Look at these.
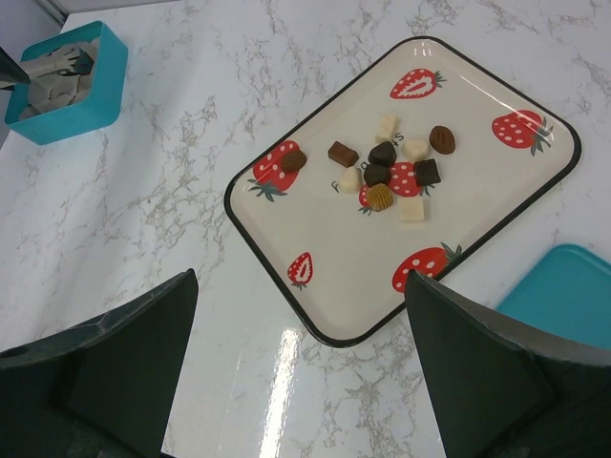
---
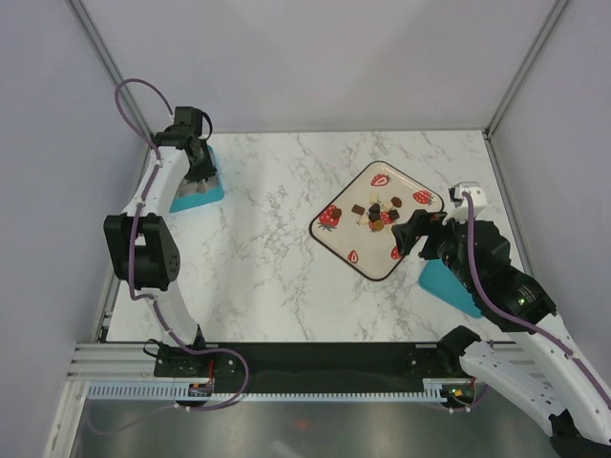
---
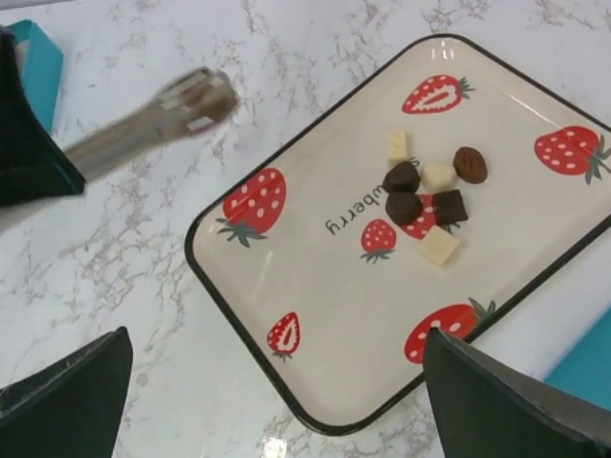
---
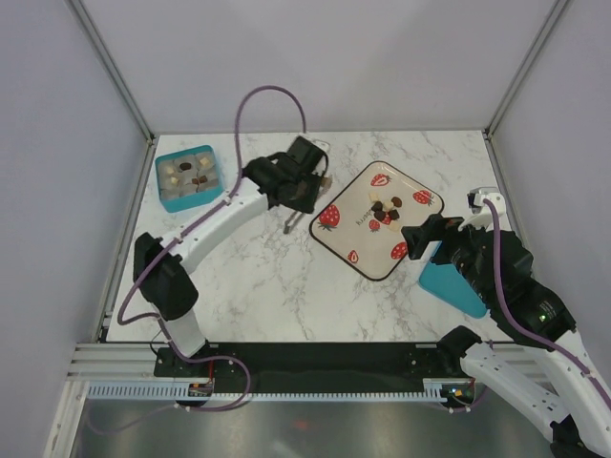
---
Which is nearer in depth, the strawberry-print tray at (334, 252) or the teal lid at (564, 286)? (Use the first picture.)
the teal lid
